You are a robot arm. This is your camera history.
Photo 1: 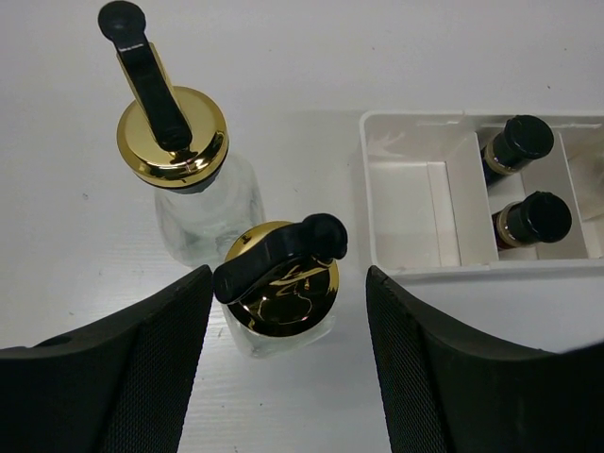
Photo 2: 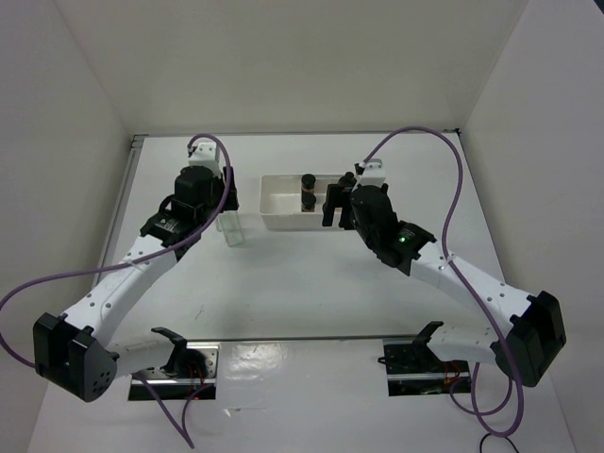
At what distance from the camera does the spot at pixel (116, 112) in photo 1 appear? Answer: ~0.399 metres.
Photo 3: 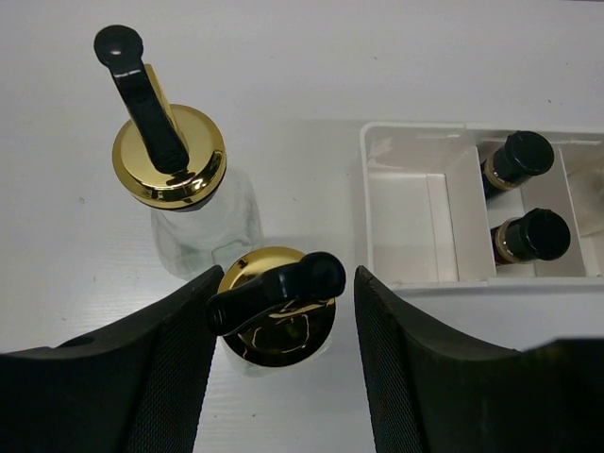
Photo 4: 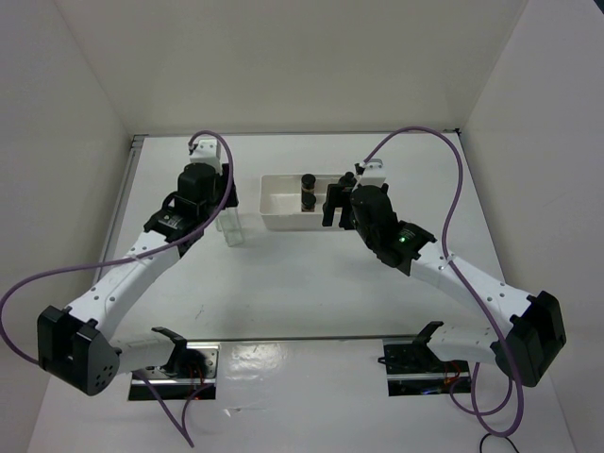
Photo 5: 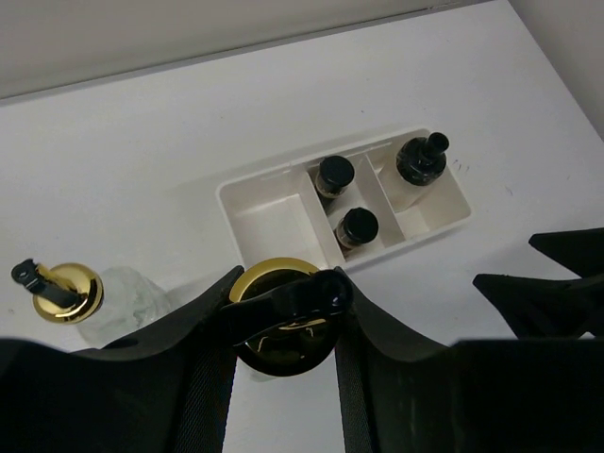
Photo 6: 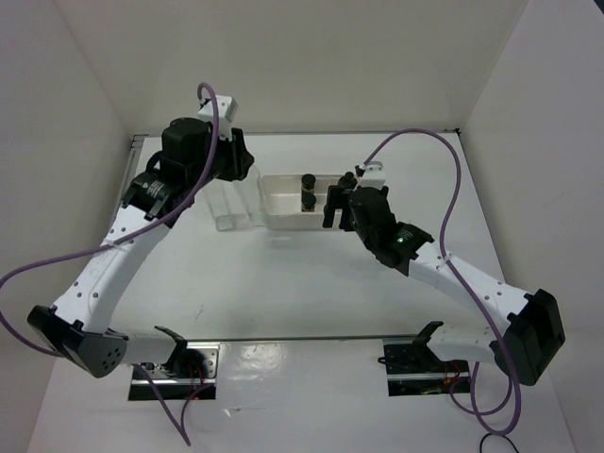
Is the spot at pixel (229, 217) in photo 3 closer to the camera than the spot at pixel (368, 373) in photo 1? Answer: Yes.
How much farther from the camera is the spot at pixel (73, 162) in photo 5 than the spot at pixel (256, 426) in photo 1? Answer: 0.163 metres.
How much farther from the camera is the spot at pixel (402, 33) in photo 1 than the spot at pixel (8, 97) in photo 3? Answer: 0.065 metres.
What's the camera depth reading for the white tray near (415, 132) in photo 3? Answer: ~0.330 metres.
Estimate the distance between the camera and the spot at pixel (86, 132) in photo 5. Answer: ~0.513 metres.
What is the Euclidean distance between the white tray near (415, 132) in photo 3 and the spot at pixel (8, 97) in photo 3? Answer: ~0.422 metres.
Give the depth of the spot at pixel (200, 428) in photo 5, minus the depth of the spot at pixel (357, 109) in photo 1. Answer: -0.339 metres.
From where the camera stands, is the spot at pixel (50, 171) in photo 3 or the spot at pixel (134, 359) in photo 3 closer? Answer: The spot at pixel (134, 359) in photo 3.
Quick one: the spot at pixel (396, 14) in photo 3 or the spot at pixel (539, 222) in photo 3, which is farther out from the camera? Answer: The spot at pixel (396, 14) in photo 3.
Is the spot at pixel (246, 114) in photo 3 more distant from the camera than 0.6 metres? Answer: No.
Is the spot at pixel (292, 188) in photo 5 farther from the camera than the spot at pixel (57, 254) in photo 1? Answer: Yes.
